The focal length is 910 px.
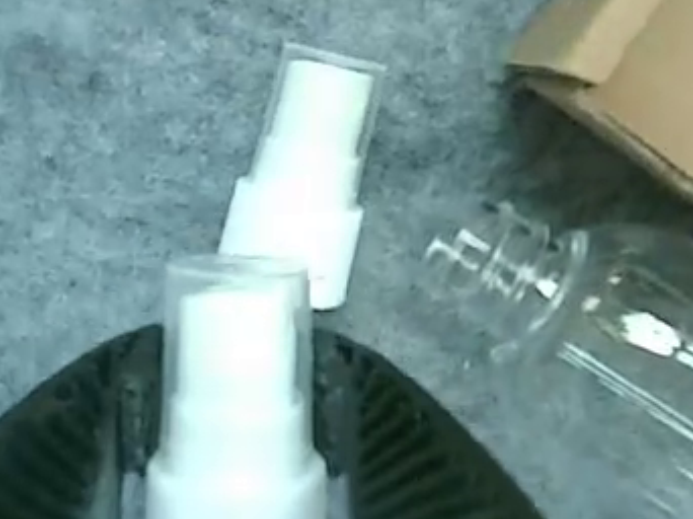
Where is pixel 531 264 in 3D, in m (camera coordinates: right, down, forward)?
(0.027, 0.001, 0.139)

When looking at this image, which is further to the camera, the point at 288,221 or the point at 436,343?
the point at 436,343

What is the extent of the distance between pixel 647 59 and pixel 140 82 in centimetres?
8.6

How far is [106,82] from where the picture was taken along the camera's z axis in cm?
15.7

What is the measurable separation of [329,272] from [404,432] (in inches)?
1.69

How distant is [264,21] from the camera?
0.506 feet

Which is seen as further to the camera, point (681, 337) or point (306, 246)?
point (681, 337)

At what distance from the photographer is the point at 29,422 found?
0.102m

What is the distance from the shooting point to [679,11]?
5.96 inches

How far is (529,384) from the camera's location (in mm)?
169

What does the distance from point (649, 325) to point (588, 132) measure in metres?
0.035

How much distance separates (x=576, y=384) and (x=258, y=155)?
0.069 metres

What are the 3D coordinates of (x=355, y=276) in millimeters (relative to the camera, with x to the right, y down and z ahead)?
(2, 3, 165)

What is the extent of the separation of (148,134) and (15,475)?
78 millimetres

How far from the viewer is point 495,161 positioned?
0.522 feet

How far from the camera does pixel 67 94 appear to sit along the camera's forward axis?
158 millimetres

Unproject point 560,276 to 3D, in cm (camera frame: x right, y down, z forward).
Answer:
(3.1, 0.2, 13.8)

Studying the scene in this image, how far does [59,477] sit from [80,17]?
8.9 centimetres

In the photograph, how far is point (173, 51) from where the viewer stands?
156 mm

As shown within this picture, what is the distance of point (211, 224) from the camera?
163 mm
